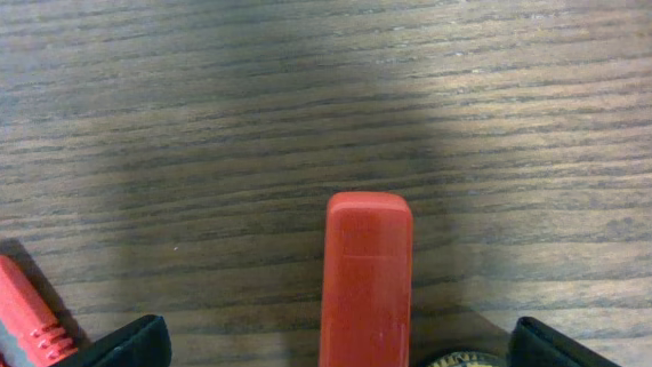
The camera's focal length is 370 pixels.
the red box cutter at (368,264) side-to-side offset: right by 8 mm
